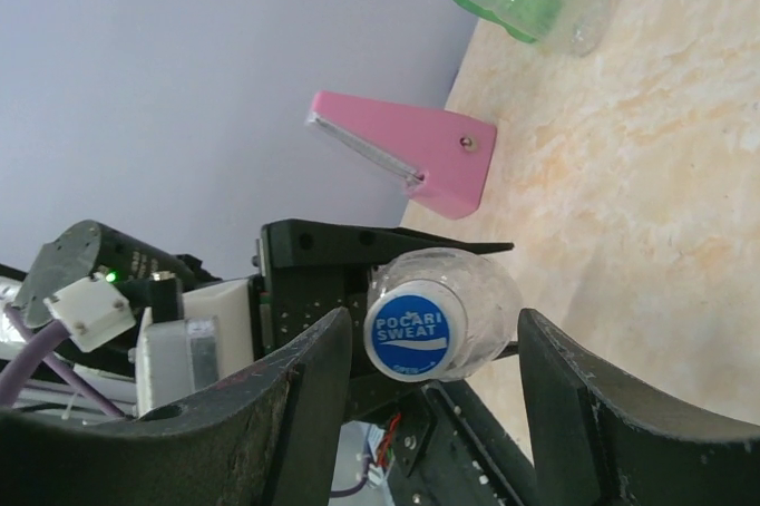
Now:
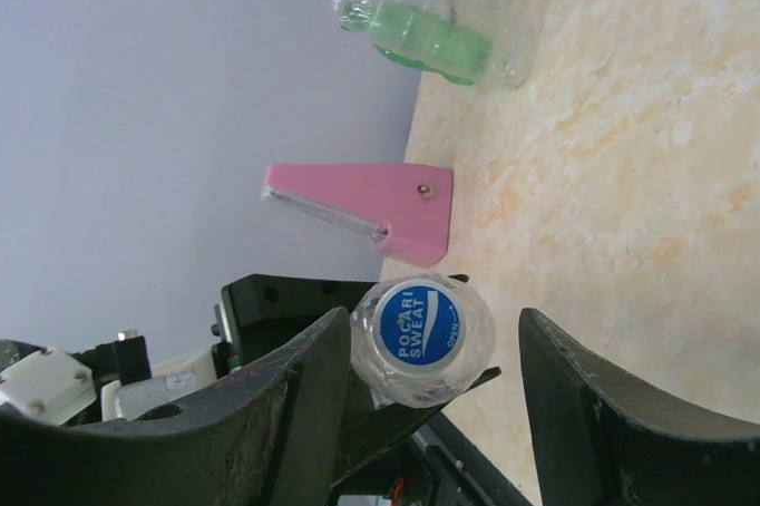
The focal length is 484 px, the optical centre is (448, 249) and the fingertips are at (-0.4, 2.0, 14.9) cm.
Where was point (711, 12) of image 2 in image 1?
out of view
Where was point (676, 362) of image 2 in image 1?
[699, 357]
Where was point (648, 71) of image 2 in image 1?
[728, 68]
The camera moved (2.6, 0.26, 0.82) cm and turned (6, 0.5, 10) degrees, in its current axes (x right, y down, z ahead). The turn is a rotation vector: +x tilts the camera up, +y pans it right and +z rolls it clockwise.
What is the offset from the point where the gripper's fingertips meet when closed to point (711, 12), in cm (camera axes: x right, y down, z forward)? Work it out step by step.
Match in image 1: out of view, so can't triangulate
Depth ≈ 26.2 cm
Right of the camera ≈ 14.5 cm
Down from the camera ≈ -13.0 cm
Offset = (right, down, depth) - fingertips = (14.5, -13.0, 26.2) - (-0.4, 2.0, 14.9) = (14.9, -15.0, 11.3) cm
Would closing now pinch that exact spot? no
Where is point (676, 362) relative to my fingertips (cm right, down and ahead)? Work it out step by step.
Match in image 1: (699, 357)
Lens distortion: small
Without the rotation = (699, 357) rotated by (-6, -0.5, -10) degrees = (719, 364)
Shift in x = 719 - 676 = 43 px
Pixels from centre = 719 - 448 = 271 px
Depth = (focal length * move right - pixels from centre * move ahead) / shift = (484 * 2.6 - 271 * 0.82) / 43 = (1258.4 - 222.22) / 43 = 1036.18 / 43 = 24.1 cm
Right of the camera = (x - centre x) * depth / focal length = (676 - 448) * 24.1 / 484 = 11.4 cm
Down from the camera = (y - centre y) * depth / focal length = (362 - 249) * 24.1 / 484 = 5.6 cm
Offset = (right, down, depth) - fingertips = (11.4, 5.6, 24.1) - (-0.4, 2.0, 14.9) = (11.8, 3.6, 9.2) cm
Would closing now pinch that exact spot? no
